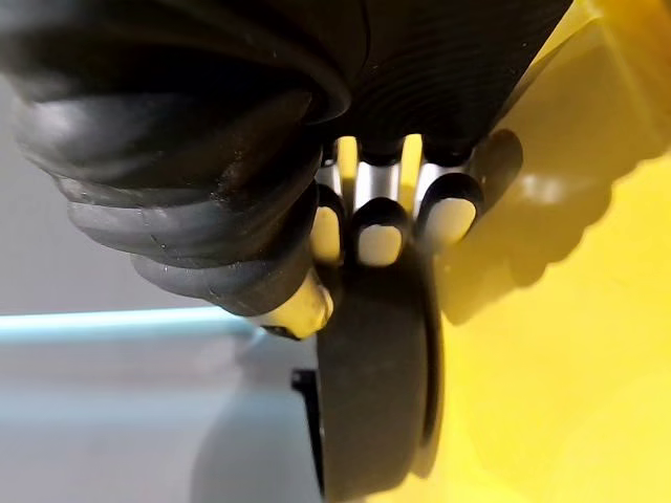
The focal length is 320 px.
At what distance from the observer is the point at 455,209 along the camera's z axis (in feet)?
0.362

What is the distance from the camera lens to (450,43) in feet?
0.226

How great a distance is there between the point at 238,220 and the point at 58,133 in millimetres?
28

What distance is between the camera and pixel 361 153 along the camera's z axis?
0.110m

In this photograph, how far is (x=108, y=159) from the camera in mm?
45

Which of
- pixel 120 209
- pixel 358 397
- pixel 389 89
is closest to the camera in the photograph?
pixel 120 209

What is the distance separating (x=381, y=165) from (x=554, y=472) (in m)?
0.198

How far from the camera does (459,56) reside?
0.073m

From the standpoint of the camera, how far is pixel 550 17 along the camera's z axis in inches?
2.76

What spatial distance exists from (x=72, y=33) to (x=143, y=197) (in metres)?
0.025

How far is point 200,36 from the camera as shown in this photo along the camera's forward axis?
0.041 meters

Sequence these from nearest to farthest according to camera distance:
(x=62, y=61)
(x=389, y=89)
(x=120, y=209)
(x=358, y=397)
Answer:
(x=62, y=61) < (x=120, y=209) < (x=389, y=89) < (x=358, y=397)

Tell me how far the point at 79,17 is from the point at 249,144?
2.5cm

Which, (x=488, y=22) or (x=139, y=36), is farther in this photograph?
(x=488, y=22)

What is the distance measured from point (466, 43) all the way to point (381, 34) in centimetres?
2.1

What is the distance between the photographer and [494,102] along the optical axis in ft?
0.299

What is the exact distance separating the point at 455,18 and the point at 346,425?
0.539 feet

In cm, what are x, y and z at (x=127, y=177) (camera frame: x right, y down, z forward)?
(-3.0, -1.3, 4.8)

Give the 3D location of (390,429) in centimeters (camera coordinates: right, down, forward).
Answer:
(3.4, 8.8, 16.8)

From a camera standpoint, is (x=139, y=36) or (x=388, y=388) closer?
(x=139, y=36)

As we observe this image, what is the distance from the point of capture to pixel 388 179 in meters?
0.115

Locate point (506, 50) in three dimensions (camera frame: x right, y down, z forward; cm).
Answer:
(4.3, -5.0, 7.4)

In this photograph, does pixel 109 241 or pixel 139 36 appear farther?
pixel 109 241
